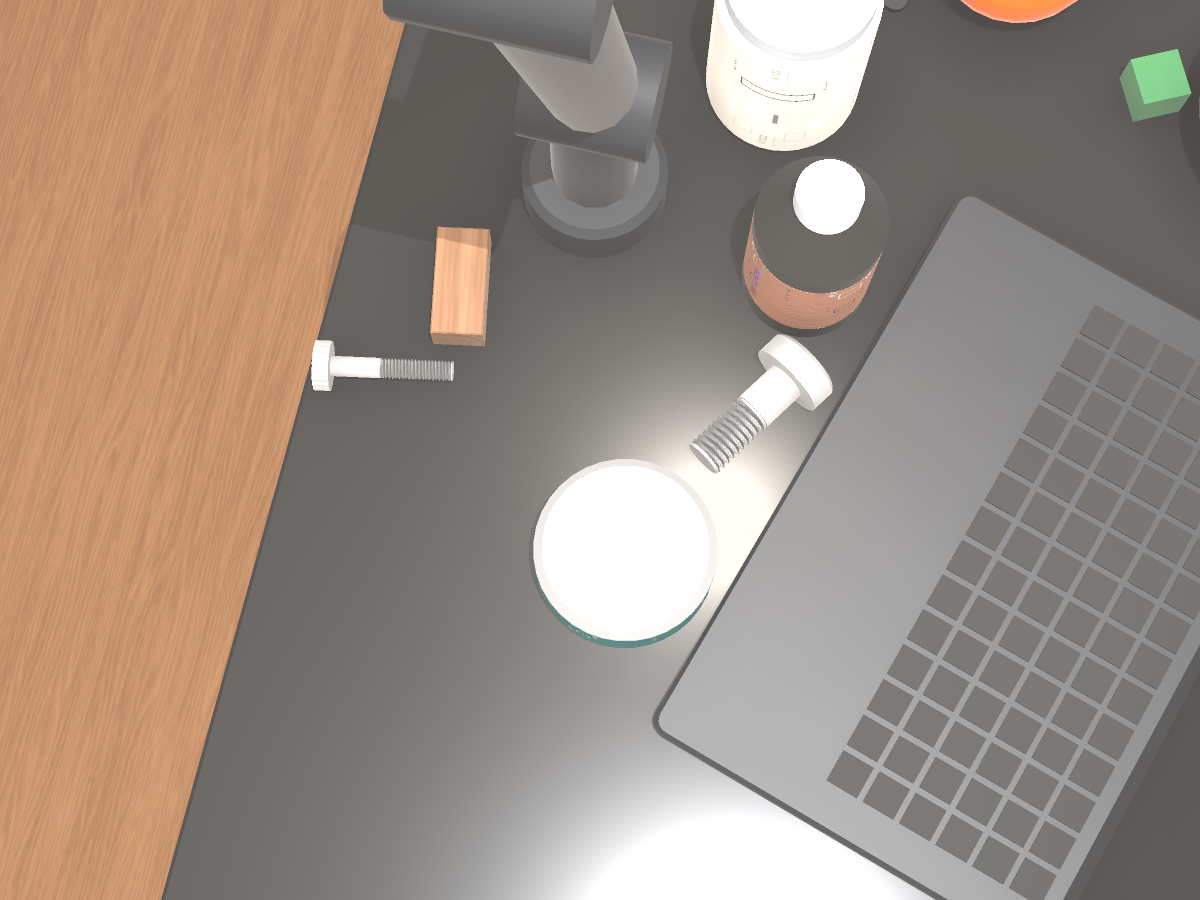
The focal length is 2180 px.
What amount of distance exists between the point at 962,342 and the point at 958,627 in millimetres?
137

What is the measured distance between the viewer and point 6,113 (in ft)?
5.866

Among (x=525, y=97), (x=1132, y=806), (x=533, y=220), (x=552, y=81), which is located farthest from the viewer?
(x=533, y=220)

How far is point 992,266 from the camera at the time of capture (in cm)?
105.1

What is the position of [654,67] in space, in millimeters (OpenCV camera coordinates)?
(23, -161, 915)

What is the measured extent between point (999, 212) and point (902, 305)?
0.221 feet

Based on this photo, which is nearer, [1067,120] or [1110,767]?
[1110,767]

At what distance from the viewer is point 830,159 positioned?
0.942 metres

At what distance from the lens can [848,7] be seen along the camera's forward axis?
95.8 centimetres

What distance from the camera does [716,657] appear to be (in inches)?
39.79

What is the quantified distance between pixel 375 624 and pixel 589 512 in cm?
11.7

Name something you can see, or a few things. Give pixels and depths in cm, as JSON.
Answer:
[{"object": "can", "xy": [625, 553], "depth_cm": 99.8}, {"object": "bottle", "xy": [813, 245], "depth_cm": 95.6}]

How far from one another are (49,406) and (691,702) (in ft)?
2.909

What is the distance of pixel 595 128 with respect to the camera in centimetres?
90.8

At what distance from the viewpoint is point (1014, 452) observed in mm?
1030

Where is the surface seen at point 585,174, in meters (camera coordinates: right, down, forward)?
(-0.007, -0.125, 0.988)

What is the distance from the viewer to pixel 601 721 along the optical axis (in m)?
1.017

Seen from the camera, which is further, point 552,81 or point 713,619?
point 713,619
